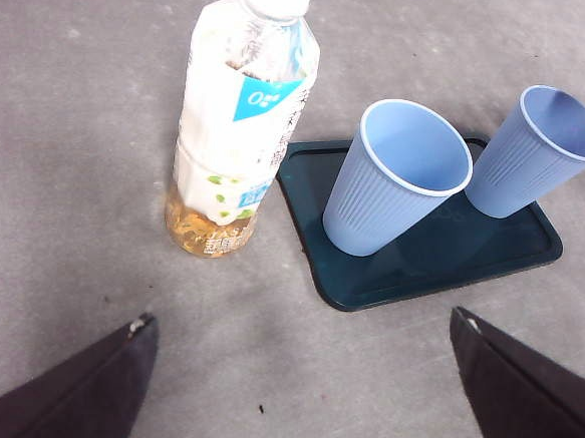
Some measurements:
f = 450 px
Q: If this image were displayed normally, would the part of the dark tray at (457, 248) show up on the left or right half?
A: Right.
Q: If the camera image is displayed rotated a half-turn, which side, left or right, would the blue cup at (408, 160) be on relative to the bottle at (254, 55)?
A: Left.
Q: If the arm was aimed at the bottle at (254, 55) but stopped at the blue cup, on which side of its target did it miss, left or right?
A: Right.
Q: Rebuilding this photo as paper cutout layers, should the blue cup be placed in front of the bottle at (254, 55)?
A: No.
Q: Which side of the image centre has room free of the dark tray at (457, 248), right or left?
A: Left.
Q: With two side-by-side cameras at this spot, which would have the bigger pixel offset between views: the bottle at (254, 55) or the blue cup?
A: The bottle.
